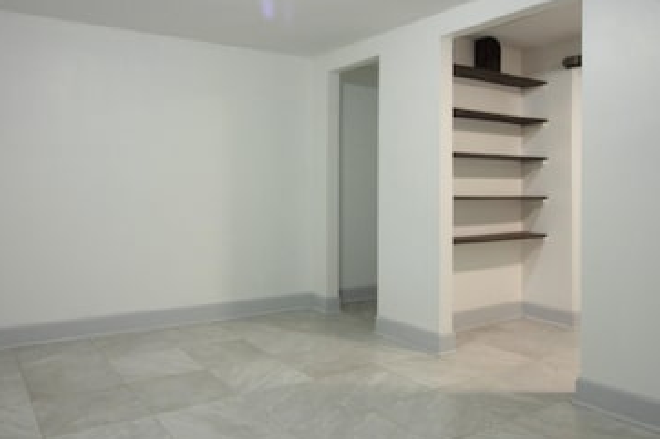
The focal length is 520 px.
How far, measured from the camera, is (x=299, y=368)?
3535 mm

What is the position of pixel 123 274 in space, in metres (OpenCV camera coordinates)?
(-1.73, 0.45, 4.30)

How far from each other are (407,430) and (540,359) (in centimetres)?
159

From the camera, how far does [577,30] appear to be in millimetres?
4507

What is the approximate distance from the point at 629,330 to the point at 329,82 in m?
3.33

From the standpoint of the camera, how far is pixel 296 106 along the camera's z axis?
205 inches

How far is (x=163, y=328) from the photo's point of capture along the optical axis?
4.45 meters

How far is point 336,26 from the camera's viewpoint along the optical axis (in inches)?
163

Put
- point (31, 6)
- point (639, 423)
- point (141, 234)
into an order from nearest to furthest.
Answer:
point (639, 423) < point (31, 6) < point (141, 234)

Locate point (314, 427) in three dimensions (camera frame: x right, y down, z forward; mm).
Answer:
(-85, 1044, 2672)

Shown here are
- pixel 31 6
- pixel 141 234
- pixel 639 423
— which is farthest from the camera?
pixel 141 234

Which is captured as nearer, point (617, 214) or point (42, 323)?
point (617, 214)

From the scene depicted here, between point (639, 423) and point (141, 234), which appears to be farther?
point (141, 234)

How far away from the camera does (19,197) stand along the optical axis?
385cm

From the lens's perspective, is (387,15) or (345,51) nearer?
(387,15)

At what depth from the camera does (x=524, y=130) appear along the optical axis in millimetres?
5090

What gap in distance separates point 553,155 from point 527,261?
103 centimetres

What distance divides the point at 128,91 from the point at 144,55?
0.35m

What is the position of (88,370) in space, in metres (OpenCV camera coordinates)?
(-1.60, 0.99, 3.42)

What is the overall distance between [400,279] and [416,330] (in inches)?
16.3

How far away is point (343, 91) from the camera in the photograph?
219 inches

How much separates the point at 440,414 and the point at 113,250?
2.87 metres

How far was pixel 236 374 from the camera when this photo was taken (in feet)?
11.2
